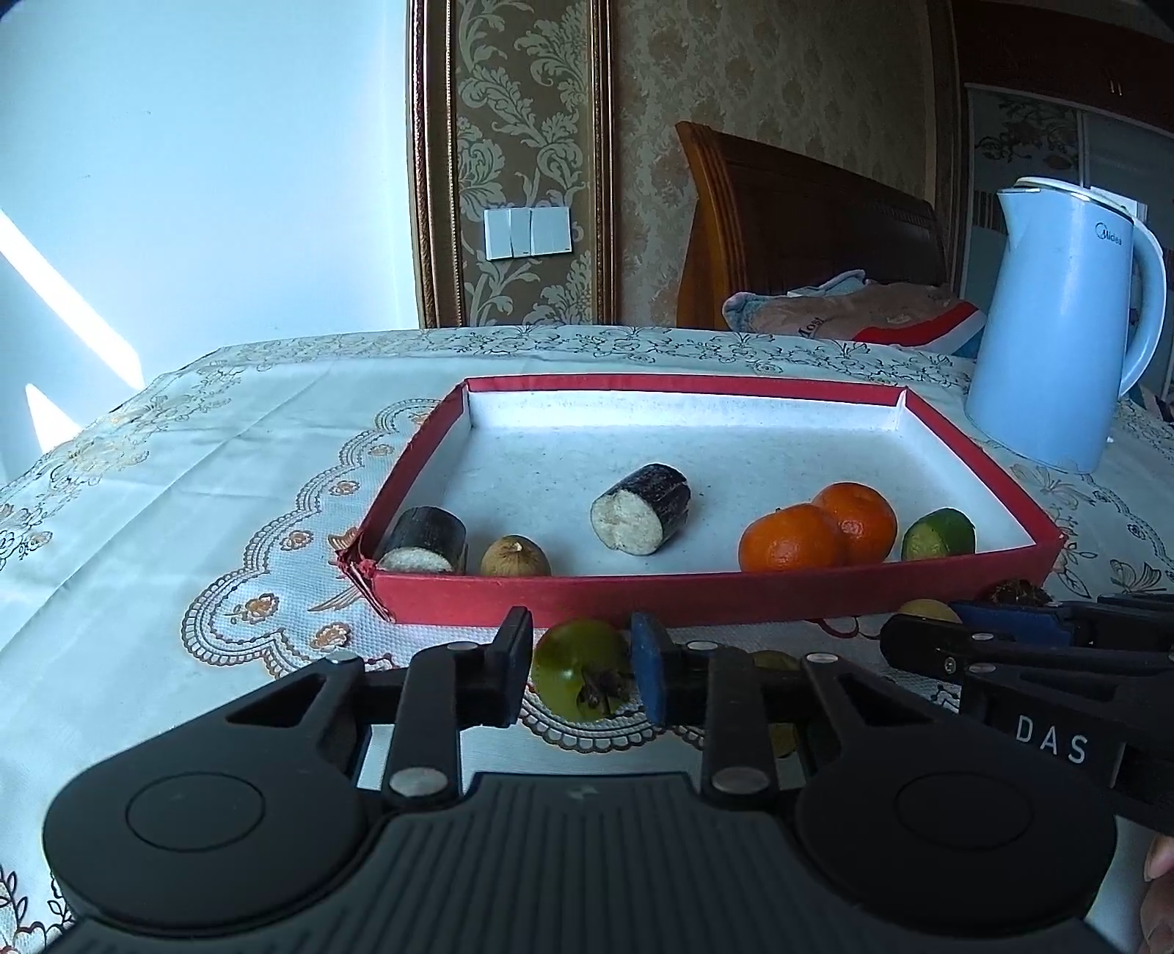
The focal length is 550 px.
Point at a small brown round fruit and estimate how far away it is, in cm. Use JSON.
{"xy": [511, 555], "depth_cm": 20.1}
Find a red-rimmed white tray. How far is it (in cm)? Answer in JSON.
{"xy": [519, 455], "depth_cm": 32.3}
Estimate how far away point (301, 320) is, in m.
0.772
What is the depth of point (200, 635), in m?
0.189
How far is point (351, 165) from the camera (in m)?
0.693
